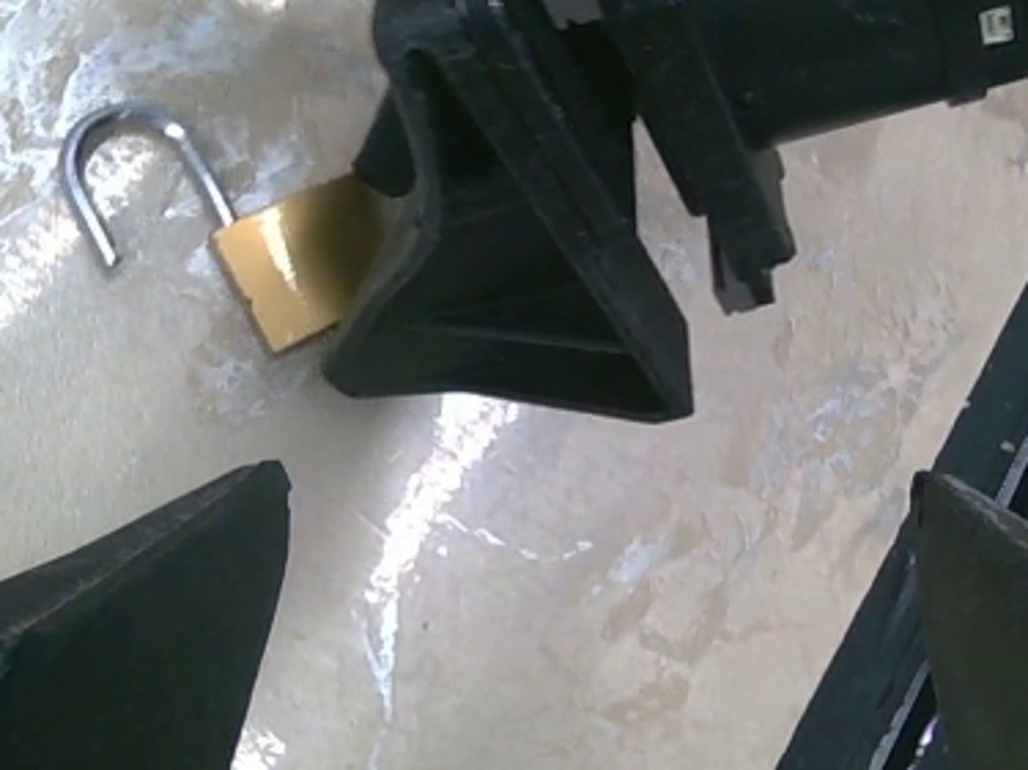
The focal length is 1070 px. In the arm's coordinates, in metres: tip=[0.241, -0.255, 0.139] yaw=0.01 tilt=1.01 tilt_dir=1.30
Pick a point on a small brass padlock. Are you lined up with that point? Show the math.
Small brass padlock: at (297, 256)
Going straight down, the gripper lands at: (399, 461)
Gap right in the image ≈ -0.028 m
Gap up in the image ≈ 0.048 m
Image right, in the arm's axes = (cos(yaw), sin(yaw)) = (cos(0.01), sin(0.01)) = (1.000, 0.010)
Image up, in the arm's axes = (-sin(yaw), cos(yaw)) = (-0.010, 1.000)
Move = gap right × image right + gap up × image up = -0.028 × (1.000, 0.010) + 0.048 × (-0.010, 1.000) = (-0.028, 0.048) m
New position = tip + move = (0.241, -0.255) + (-0.028, 0.048) = (0.213, -0.207) m
Distance to move = √((-0.028)² + 0.048²) = 0.056 m
Lined up (within 0.02 m)? 0.056 ≥ 0.02, so no
